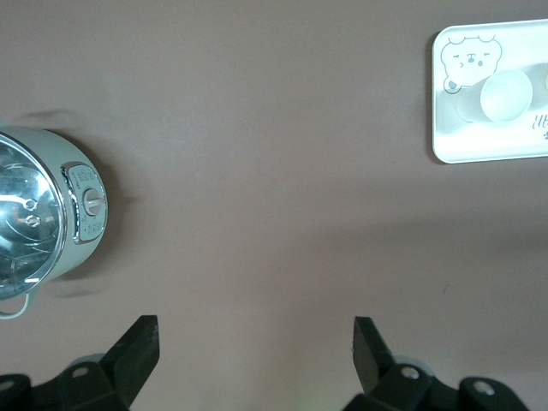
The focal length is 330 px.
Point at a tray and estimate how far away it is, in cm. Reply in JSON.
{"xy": [479, 148], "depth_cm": 57.1}
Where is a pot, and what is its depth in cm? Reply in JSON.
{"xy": [43, 215], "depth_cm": 51.5}
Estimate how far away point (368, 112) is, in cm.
56.2
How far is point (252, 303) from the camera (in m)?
0.609
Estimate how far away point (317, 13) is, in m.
0.535
